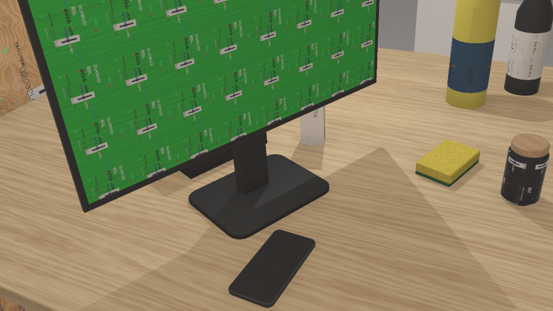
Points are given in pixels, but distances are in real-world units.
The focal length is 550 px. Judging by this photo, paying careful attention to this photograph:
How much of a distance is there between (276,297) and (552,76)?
0.98 m

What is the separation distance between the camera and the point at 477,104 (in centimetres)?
122.5

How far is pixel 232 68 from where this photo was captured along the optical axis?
843 mm

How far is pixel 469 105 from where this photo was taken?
4.014 ft

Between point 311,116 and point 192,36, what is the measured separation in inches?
15.25

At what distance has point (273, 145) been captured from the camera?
3.759ft

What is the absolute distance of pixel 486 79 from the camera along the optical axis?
1.20 metres

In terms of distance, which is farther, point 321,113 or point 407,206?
point 321,113

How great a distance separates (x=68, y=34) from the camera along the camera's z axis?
66.5 cm

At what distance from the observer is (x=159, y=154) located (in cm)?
81.7

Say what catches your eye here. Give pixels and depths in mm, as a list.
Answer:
- sponge (447, 162): 1000 mm
- jar (525, 169): 879 mm
- monitor (197, 92): 818 mm
- phone (272, 268): 818 mm

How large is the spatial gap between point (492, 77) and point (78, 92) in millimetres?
1042

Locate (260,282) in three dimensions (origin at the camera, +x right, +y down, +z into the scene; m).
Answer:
(-0.023, 0.185, 0.796)

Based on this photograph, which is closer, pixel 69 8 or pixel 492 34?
pixel 69 8

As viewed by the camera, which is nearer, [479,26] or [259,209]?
[259,209]

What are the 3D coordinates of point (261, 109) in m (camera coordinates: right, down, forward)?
(-0.025, -0.077, 0.915)

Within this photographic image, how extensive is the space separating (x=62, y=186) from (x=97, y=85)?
0.42 metres

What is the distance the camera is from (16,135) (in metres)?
1.26
